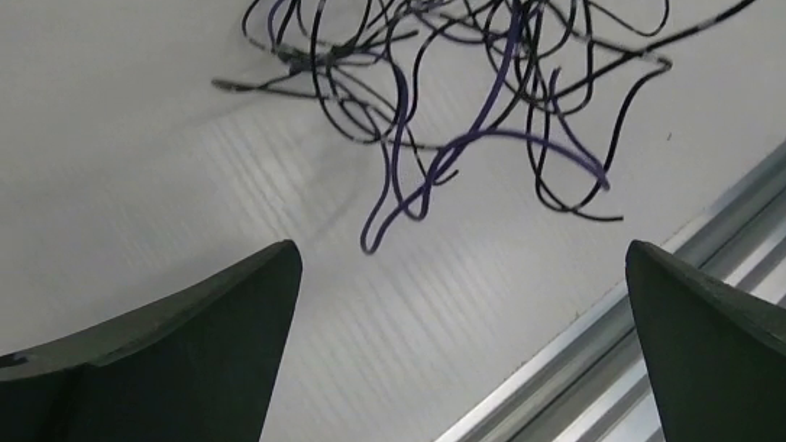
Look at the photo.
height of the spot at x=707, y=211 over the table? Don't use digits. zero centimetres
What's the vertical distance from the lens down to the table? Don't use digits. twenty-three centimetres
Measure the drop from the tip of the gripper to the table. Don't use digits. nine centimetres
